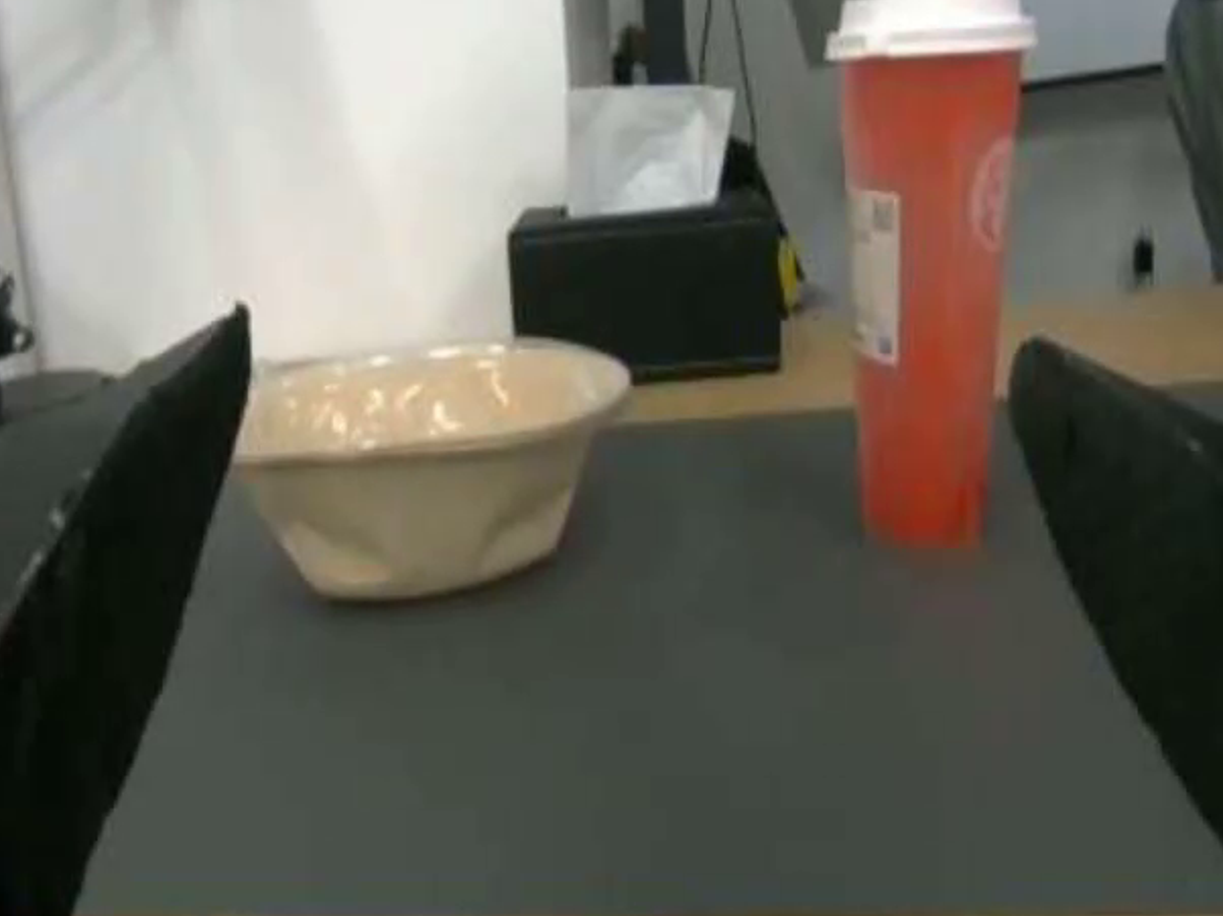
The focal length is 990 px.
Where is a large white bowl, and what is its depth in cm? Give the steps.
Position in the image: (407, 474)
Opposite edges: (251, 492), (586, 453)
Size in pixels = sqrt((586 - 251)^2 + (492 - 453)^2) = 337 px
Physical size ≈ 15.5 cm
Distance from the camera = focal length * physical size / size in pixels = 990 * 15.5 / 337 = 45.5 cm
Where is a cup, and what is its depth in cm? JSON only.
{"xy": [929, 51], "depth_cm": 40.0}
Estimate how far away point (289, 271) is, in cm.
92.3
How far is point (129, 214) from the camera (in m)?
0.933
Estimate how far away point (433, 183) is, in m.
0.895
